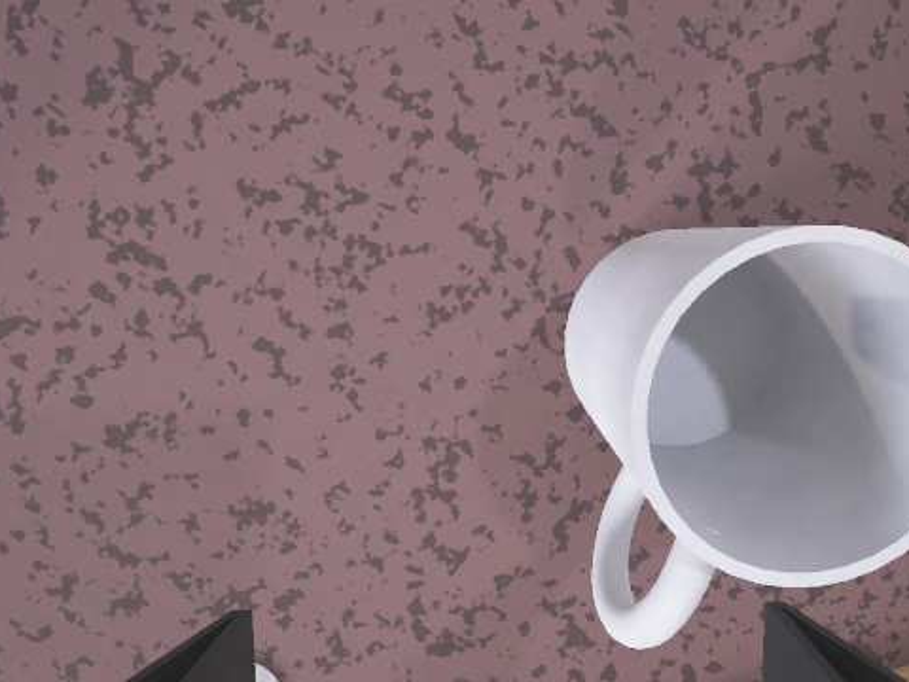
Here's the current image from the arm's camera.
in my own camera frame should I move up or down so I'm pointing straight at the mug For the jaws to point directly at the mug, the camera frame direction is up.
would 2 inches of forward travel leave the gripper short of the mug Yep
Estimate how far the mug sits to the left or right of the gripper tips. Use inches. The left-right offset of the mug with respect to the end effector is 3.2 inches right.
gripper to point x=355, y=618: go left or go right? Horizontally, point x=355, y=618 is offset from the gripper to the left.
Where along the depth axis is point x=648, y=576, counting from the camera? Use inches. Looking through the camera, point x=648, y=576 is about 9.5 inches away.
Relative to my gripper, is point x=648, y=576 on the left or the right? Relative to my fingers, point x=648, y=576 is on my right.
